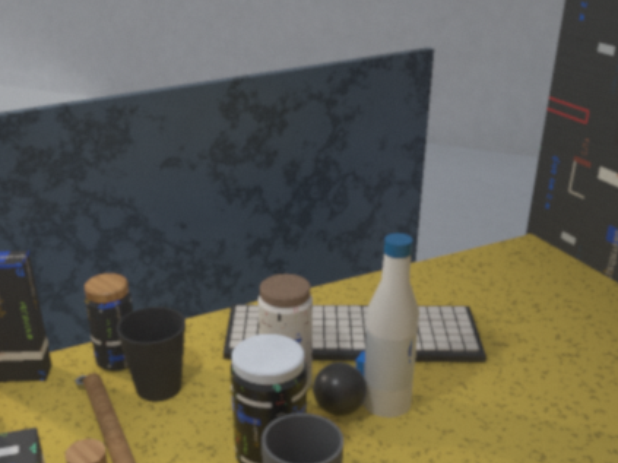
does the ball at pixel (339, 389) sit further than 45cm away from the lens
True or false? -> true
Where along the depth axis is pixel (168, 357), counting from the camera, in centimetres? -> 93.5cm
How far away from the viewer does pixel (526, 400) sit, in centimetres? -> 98.2cm
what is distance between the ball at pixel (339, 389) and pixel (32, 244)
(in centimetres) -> 72.8cm
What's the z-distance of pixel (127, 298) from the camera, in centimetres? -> 99.6cm
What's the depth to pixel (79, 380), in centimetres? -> 99.5cm
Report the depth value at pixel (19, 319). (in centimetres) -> 95.9cm
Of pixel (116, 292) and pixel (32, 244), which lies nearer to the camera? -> pixel (116, 292)
